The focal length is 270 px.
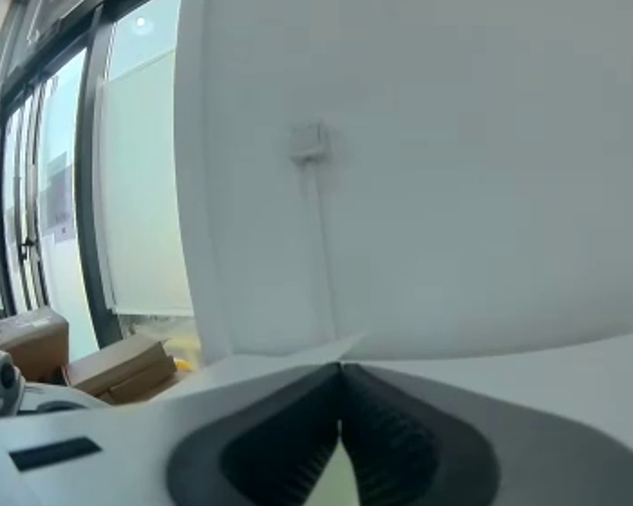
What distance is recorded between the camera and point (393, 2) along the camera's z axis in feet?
1.613

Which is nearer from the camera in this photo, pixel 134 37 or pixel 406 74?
pixel 406 74

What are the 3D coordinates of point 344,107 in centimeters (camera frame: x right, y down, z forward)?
(6.0, -32.9, 56.0)

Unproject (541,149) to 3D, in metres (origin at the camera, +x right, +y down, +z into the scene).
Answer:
(0.494, -0.222, 0.455)

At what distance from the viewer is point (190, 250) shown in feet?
2.246

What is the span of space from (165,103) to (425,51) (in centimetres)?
117.4

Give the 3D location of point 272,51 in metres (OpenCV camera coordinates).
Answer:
(-0.124, -0.512, 0.589)

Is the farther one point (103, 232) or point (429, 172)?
point (103, 232)

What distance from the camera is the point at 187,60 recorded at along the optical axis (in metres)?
0.639

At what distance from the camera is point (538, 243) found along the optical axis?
1.578ft

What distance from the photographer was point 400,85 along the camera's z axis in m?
0.519

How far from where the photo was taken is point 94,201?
49.71 inches

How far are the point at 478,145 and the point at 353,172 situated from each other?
0.923 feet

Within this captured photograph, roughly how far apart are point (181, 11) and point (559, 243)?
4.073 feet

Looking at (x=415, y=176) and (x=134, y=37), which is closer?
(x=415, y=176)

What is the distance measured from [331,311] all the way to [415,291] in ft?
0.635

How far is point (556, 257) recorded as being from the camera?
473mm

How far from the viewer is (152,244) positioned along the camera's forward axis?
1195 millimetres

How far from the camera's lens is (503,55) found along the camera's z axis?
1.463 ft

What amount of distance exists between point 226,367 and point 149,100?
51.28 inches

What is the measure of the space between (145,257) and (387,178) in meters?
1.196
